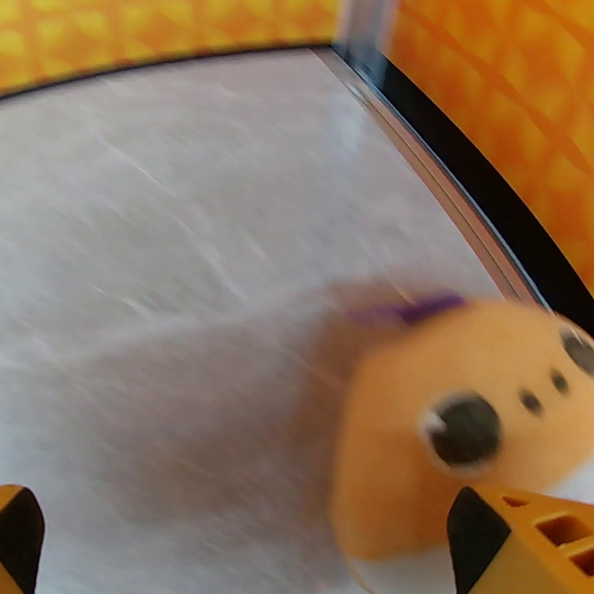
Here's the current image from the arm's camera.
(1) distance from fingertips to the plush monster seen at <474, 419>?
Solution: 0.070 meters
